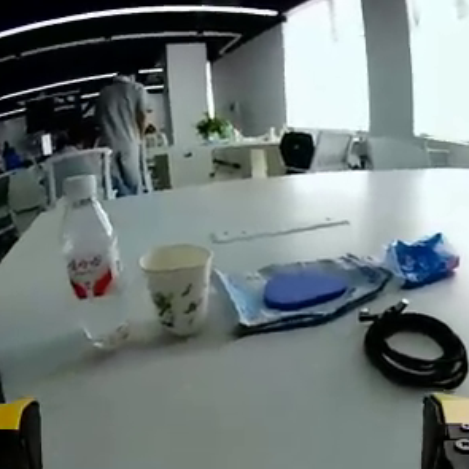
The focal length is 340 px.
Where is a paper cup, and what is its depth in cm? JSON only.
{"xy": [177, 271], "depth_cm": 31.1}
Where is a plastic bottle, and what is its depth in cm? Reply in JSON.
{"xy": [96, 275], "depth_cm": 29.8}
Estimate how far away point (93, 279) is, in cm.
29.9
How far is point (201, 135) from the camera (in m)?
3.759
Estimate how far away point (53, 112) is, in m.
2.869
